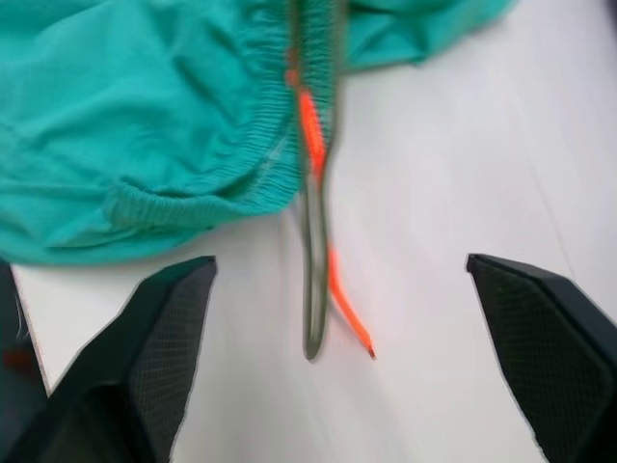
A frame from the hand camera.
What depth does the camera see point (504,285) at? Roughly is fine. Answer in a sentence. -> Point (504,285) has a depth from the camera of 9 cm.
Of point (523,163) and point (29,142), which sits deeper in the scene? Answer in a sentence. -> Depth comparison of point (523,163) and point (29,142): the farther is point (523,163).
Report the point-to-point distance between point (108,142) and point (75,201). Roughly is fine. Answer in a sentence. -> The Euclidean distance from point (108,142) to point (75,201) measures 3 cm.
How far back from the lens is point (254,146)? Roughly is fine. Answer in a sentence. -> The range from the camera to point (254,146) is 19 cm.
